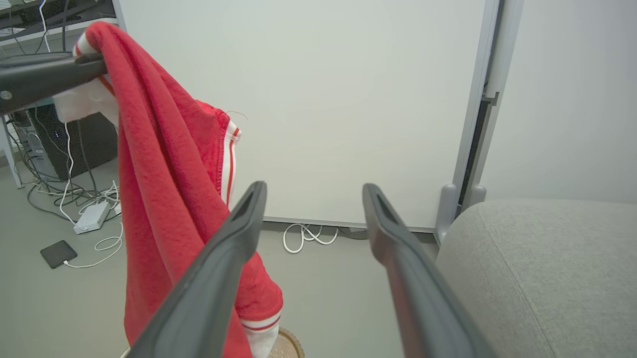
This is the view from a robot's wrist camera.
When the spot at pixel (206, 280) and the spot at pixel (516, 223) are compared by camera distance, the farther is the spot at pixel (516, 223).
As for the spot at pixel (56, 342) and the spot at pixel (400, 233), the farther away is the spot at pixel (56, 342).
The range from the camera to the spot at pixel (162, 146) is 0.156 m.
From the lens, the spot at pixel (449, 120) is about 0.633 m away.
